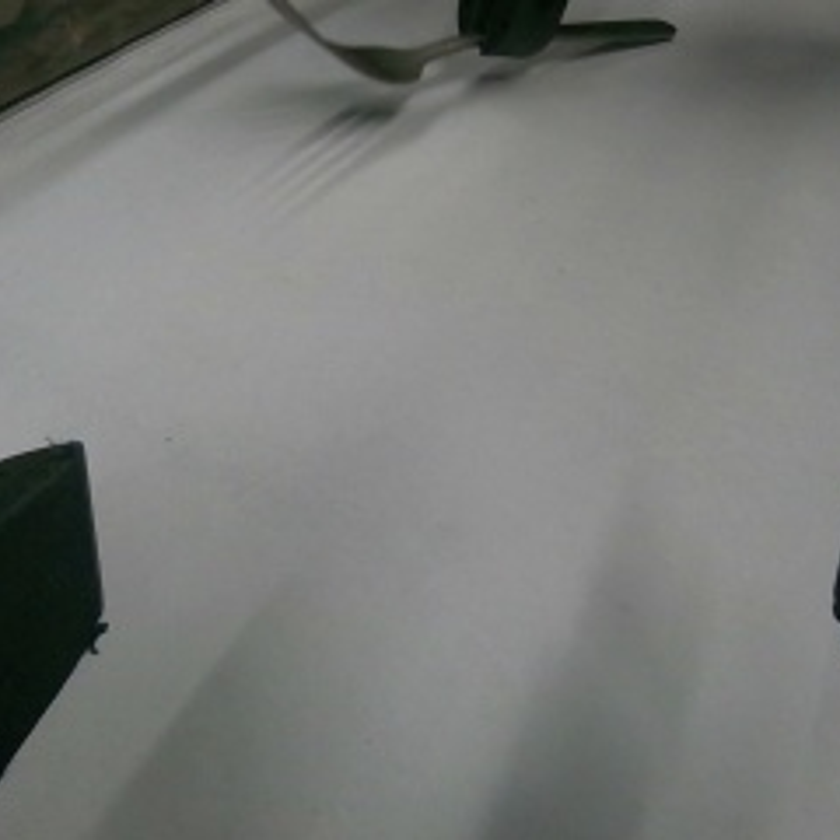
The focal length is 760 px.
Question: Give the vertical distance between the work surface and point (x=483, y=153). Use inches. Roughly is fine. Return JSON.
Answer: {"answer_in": 0}

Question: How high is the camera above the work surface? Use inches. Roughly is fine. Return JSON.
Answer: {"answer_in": 5}

